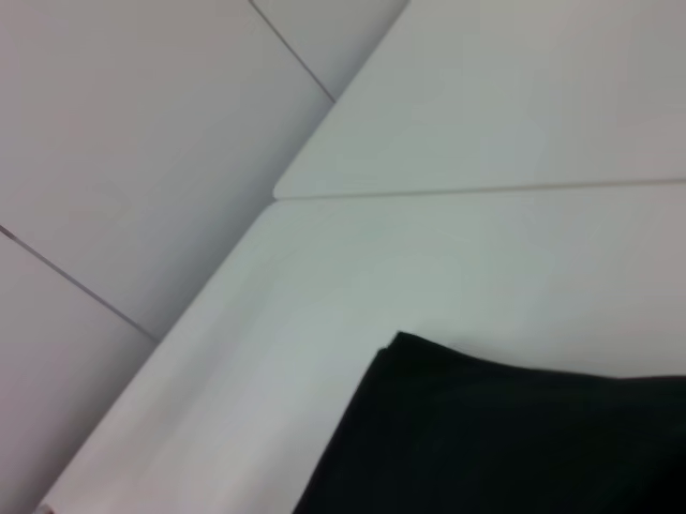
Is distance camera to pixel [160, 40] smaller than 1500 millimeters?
Yes

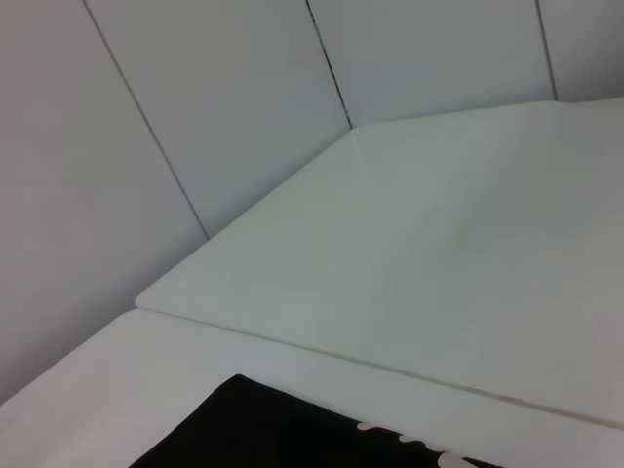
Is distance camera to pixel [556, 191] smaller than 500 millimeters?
No

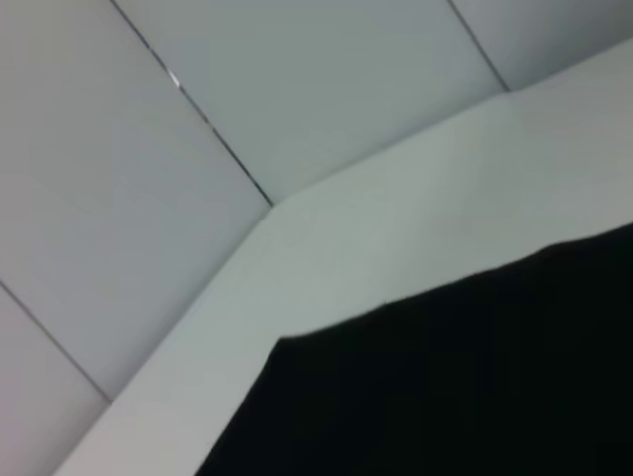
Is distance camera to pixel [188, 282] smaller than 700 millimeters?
No

